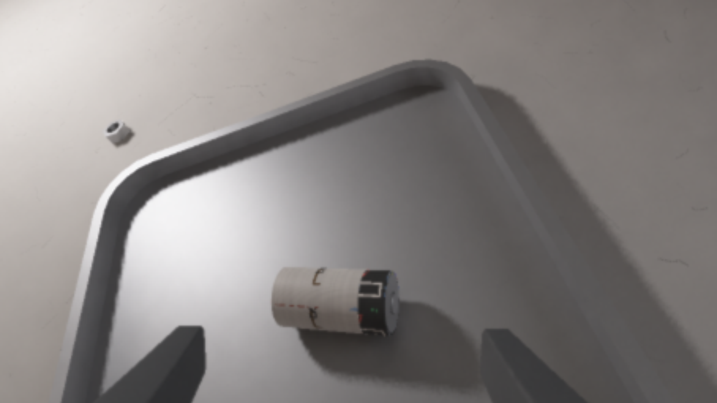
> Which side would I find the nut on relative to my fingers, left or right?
left
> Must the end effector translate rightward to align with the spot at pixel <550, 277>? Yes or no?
Yes.
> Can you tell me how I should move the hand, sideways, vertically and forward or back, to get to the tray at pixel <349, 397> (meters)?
right by 0.003, down by 0.060, forward by 0.061
